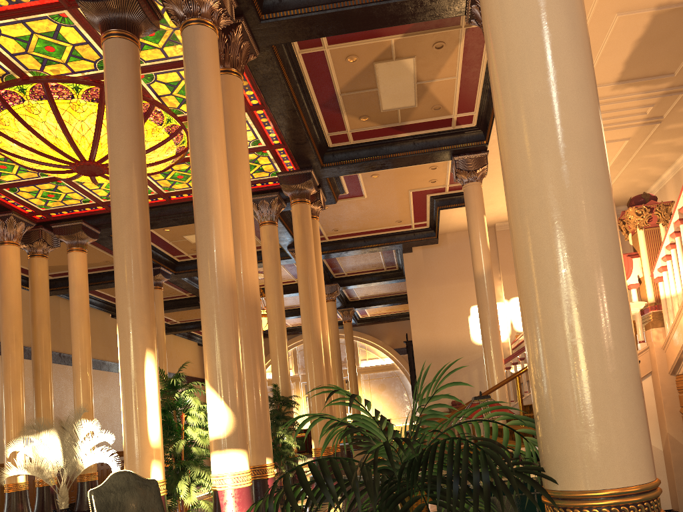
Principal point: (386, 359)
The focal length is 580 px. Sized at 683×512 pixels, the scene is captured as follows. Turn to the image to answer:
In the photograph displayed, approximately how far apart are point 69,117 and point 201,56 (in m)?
3.33

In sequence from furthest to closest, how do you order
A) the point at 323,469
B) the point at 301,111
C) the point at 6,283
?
the point at 6,283 → the point at 301,111 → the point at 323,469

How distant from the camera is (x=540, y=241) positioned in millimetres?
1857

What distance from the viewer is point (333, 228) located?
47.7ft

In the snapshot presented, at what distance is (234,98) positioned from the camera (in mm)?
6565

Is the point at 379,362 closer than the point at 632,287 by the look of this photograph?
No

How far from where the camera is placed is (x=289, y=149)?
9.81m

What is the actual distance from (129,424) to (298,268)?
557cm

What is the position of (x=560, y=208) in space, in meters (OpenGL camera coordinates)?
(0.54, 0.48, -1.83)

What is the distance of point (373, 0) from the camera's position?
6.54 meters

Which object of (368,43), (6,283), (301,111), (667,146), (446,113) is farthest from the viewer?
(667,146)

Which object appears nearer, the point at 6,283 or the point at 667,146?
the point at 6,283

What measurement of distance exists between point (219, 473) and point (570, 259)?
425cm

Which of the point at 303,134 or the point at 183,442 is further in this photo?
the point at 303,134

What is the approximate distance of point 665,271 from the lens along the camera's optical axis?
18.9 feet

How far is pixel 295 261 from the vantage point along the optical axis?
15.9m

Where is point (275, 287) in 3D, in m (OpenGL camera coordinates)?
(-2.18, 1.39, -11.24)

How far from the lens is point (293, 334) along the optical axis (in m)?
27.4

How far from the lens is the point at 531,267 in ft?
6.18

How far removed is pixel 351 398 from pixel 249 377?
4.59 meters

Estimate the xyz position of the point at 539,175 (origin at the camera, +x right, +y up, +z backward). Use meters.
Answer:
(0.48, 0.59, -1.87)

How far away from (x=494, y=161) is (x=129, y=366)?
9057 mm

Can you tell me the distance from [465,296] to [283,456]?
7983mm
